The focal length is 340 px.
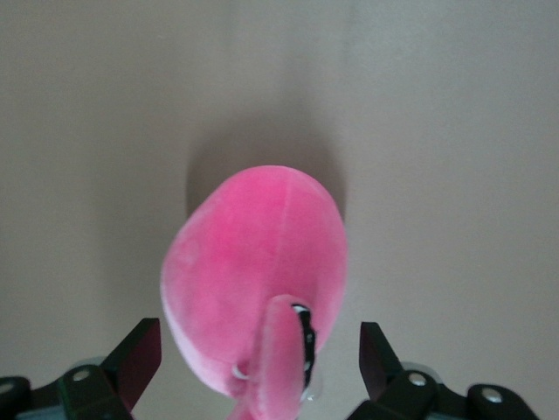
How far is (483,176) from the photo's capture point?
24.6 centimetres

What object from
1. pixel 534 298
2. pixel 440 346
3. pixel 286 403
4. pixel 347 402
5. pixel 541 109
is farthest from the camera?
pixel 347 402

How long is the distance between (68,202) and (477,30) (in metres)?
0.351

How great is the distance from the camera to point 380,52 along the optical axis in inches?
8.92

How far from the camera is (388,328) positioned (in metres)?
0.307

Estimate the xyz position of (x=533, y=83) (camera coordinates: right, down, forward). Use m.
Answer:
(0.164, -0.085, 0.220)

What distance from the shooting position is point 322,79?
23.8 centimetres

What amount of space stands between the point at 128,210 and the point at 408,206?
239 mm

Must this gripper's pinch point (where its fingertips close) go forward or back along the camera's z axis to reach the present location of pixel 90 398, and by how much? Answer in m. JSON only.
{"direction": "back", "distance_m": 0.069}

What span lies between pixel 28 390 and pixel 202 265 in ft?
0.295

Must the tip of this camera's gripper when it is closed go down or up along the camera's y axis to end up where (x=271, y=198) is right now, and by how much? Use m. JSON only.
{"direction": "up", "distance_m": 0.071}

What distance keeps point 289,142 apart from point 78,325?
1.007 feet

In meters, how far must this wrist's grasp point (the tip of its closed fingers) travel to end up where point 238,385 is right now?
0.025

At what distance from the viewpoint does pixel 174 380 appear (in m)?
0.372

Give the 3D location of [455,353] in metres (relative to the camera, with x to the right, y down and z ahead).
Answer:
(0.158, 0.127, 0.306)

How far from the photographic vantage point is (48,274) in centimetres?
34.5

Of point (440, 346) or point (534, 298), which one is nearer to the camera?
point (534, 298)

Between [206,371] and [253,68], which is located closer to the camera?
[206,371]

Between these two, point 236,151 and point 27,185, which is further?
point 27,185

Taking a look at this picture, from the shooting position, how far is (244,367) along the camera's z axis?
0.533 feet

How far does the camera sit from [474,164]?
0.244 metres

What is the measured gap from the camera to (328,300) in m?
0.205

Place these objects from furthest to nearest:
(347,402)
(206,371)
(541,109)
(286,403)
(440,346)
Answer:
1. (347,402)
2. (440,346)
3. (541,109)
4. (206,371)
5. (286,403)

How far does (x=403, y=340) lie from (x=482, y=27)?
9.99 inches

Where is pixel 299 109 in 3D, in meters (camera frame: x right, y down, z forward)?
(0.013, -0.076, 0.248)

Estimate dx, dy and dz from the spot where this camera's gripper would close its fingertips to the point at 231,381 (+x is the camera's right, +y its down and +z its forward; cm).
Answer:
(-1.5, 2.1, 0.3)

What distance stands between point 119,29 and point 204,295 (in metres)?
0.206
